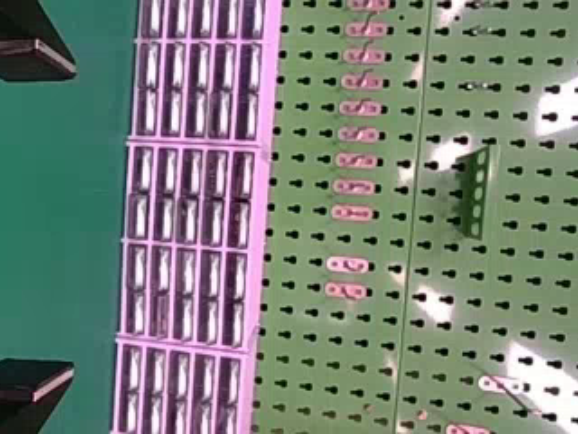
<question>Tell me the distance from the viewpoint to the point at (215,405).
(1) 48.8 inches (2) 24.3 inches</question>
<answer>(2) 24.3 inches</answer>
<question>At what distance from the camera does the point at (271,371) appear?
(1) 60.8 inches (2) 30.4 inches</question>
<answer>(2) 30.4 inches</answer>
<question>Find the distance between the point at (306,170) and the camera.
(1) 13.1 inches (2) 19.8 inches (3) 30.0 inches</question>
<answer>(3) 30.0 inches</answer>
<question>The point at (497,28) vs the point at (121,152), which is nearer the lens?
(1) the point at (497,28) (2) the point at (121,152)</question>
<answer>(2) the point at (121,152)</answer>
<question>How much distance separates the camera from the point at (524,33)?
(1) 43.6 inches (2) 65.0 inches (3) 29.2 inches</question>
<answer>(3) 29.2 inches</answer>
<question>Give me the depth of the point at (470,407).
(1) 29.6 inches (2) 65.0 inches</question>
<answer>(1) 29.6 inches</answer>
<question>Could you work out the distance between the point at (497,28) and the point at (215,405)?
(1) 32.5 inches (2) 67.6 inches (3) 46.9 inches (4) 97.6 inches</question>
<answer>(1) 32.5 inches</answer>
